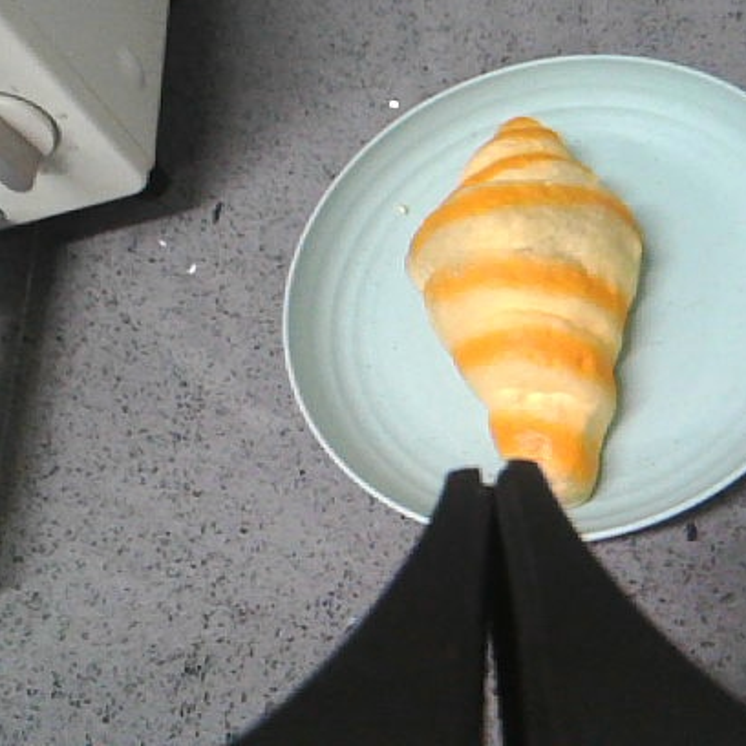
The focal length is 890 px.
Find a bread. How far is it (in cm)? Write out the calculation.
Pixel: (523, 266)
Edge pixels: (454, 358), (639, 261)
Apparent size = √((639 − 454)² + (358 − 261)²) = 209 px
True size ≈ 7.3 cm
Distance = focal length × true size / apparent size = 890 × 7.3 / 209 = 31.1 cm
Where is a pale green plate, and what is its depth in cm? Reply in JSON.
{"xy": [739, 317], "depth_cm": 31.5}
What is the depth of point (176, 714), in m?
0.29
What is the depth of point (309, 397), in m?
0.31
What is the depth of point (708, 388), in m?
0.30
